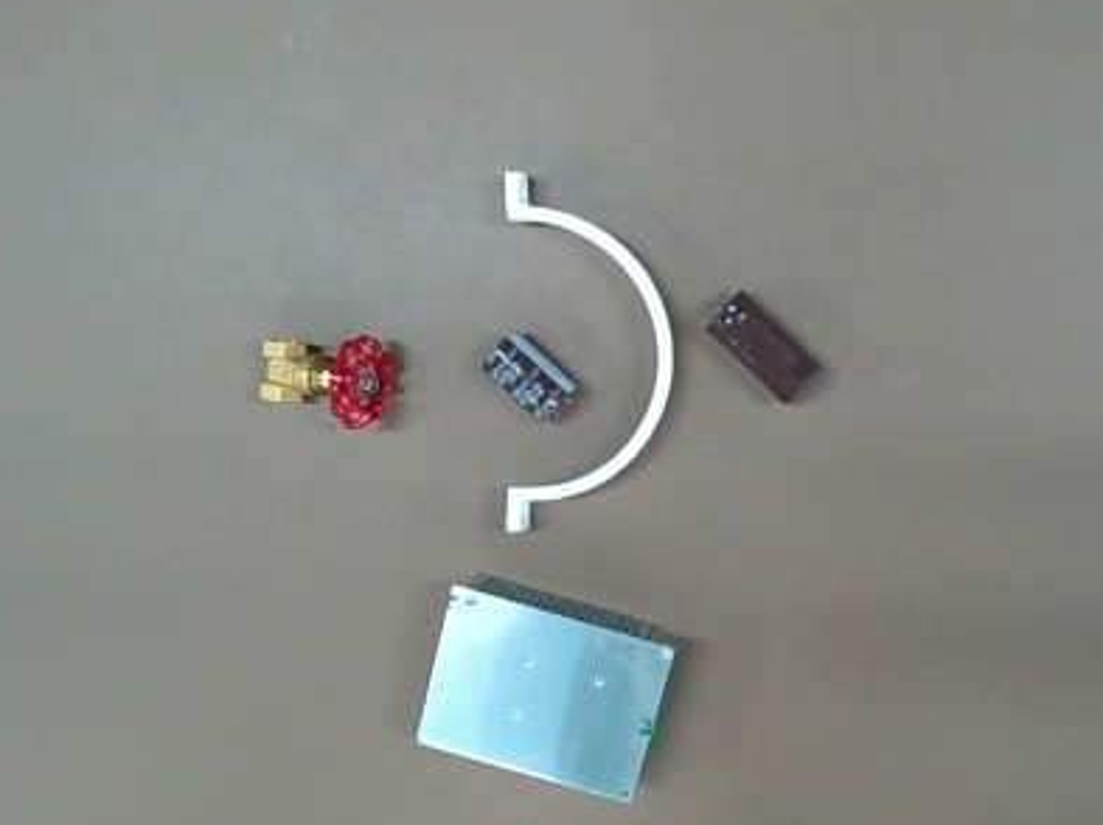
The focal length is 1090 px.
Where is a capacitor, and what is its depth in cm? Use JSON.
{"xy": [534, 377], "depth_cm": 60.4}
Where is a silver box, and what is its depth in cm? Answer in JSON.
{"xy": [554, 688], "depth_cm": 62.0}
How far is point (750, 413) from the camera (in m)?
0.62
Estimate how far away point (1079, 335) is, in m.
0.60
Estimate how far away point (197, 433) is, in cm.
64.6
